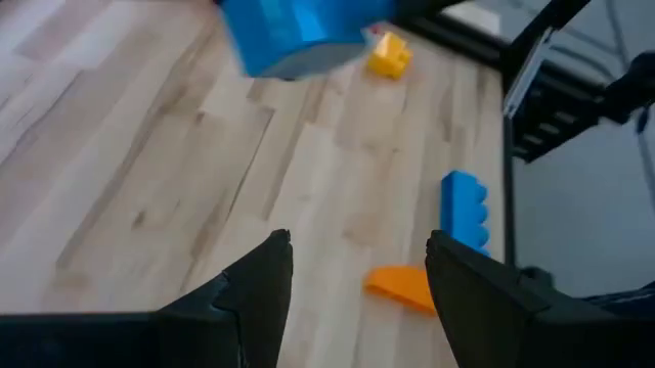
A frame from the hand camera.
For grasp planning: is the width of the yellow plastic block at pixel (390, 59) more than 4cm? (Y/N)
Y
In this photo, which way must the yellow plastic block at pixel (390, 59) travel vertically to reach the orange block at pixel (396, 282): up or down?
down
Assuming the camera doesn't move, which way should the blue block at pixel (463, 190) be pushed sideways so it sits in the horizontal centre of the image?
left
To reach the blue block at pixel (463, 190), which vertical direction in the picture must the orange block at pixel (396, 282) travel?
up
